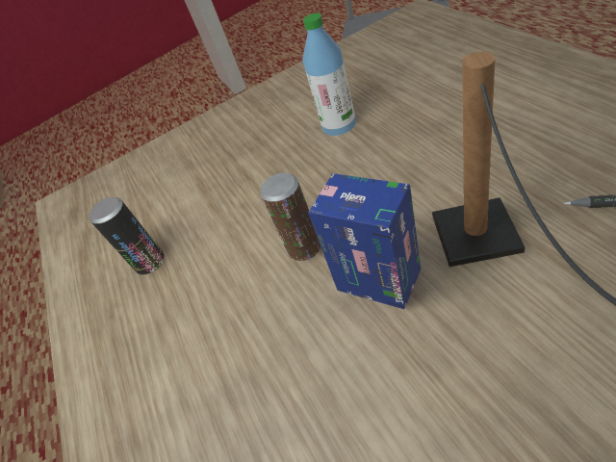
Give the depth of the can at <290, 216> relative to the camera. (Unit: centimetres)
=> 59.1
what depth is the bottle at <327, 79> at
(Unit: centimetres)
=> 76.3
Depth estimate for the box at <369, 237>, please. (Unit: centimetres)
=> 48.2
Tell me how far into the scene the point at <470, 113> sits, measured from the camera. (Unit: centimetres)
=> 46.1
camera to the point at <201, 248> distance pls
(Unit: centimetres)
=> 73.8
